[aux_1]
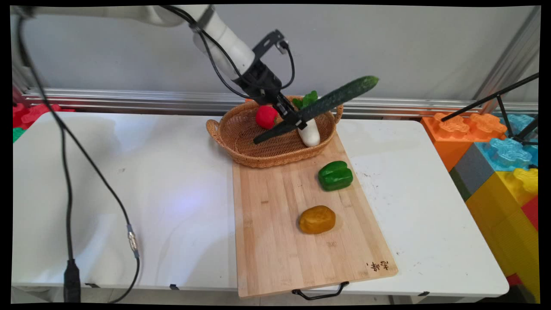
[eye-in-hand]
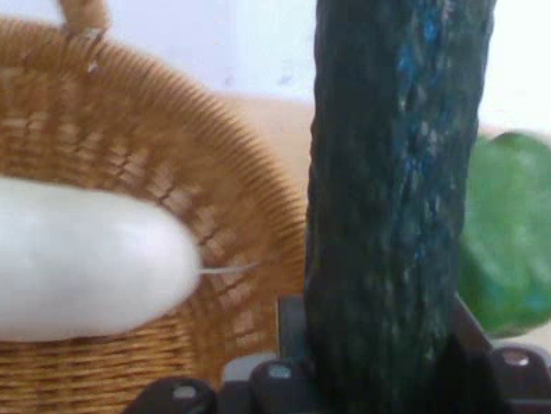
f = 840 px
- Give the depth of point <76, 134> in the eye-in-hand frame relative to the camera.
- ~354 mm.
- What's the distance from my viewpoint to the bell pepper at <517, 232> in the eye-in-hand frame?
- ~338 mm.
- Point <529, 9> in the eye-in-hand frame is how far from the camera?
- ~466 mm.
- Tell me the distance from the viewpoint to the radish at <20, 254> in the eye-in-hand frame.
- ~290 mm.
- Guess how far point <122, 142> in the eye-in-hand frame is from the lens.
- ~349 mm.
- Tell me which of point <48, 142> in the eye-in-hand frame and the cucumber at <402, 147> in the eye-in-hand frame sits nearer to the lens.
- The cucumber at <402, 147> in the eye-in-hand frame.
